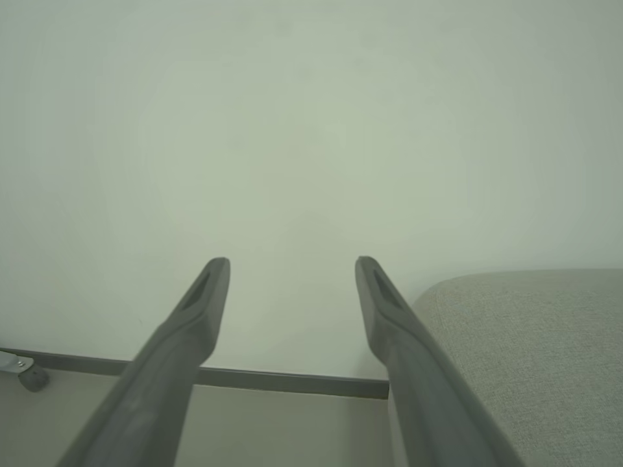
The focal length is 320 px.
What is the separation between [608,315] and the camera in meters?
0.28

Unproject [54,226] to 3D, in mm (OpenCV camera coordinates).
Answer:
(-464, -13, 560)

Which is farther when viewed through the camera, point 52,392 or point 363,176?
point 52,392

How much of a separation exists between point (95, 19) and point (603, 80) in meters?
0.60

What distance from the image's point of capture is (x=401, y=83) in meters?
0.39

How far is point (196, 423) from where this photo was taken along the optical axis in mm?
582

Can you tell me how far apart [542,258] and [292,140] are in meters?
0.38

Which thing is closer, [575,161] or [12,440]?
[575,161]

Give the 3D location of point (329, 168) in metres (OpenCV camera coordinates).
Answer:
(0.025, -0.089, 0.442)

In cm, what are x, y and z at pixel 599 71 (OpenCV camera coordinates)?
(31.0, -17.5, 34.6)

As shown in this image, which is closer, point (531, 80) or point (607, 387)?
point (607, 387)

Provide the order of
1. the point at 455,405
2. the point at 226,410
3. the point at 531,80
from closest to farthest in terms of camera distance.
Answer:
1. the point at 455,405
2. the point at 531,80
3. the point at 226,410

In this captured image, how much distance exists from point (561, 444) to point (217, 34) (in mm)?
511

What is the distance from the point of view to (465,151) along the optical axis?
0.40 m

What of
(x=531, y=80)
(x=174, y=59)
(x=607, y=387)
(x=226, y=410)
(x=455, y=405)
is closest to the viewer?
(x=455, y=405)

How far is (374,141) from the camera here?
418mm

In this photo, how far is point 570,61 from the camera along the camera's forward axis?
34.8 centimetres

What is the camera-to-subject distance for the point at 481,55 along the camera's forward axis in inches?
14.24

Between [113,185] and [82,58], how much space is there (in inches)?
7.00

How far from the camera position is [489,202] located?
0.42 metres

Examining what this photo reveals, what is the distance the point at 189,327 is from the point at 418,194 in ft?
1.33

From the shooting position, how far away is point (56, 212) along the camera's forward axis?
54.6 cm

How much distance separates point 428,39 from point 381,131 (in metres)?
0.10
